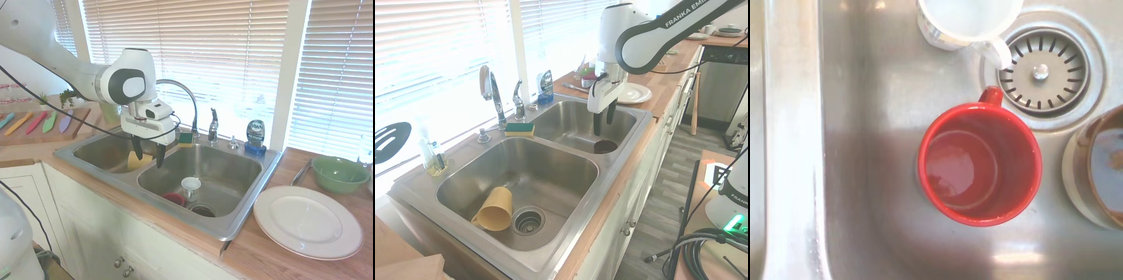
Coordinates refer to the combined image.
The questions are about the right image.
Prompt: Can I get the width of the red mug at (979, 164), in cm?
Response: 9.4 cm

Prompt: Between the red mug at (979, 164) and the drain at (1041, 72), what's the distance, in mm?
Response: 109 mm

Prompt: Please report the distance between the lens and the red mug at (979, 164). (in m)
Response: 0.422 m

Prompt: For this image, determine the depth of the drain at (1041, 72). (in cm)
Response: 43.4 cm

